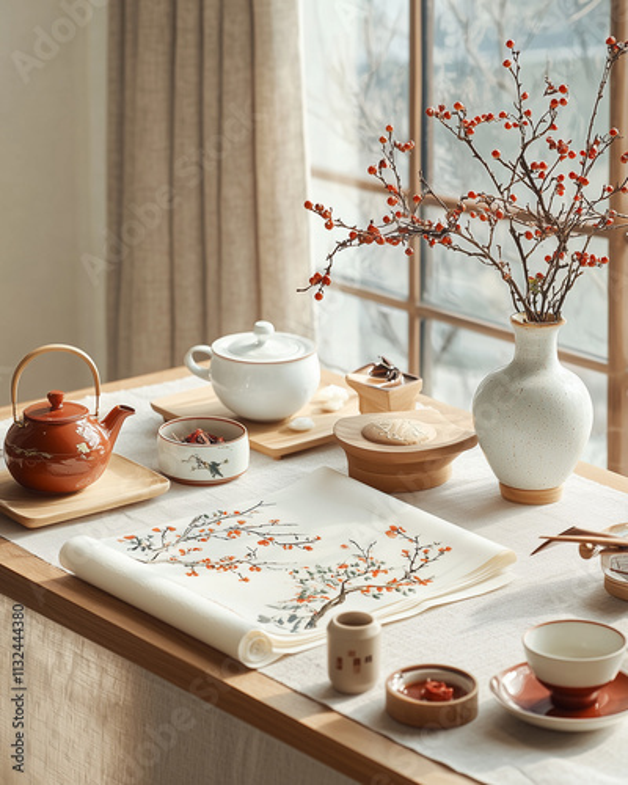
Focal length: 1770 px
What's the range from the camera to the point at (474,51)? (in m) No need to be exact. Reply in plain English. 2.9 m, roughly.
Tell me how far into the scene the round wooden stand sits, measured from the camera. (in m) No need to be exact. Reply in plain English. The camera is 2.1 m from the round wooden stand.
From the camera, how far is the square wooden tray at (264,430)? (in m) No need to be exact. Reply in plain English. Depth: 2.3 m.
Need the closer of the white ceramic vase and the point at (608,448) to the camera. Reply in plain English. The white ceramic vase is in front.
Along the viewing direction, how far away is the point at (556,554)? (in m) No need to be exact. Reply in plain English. Roughly 1.9 m.
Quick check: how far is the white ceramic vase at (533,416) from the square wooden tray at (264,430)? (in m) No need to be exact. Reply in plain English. About 0.4 m.
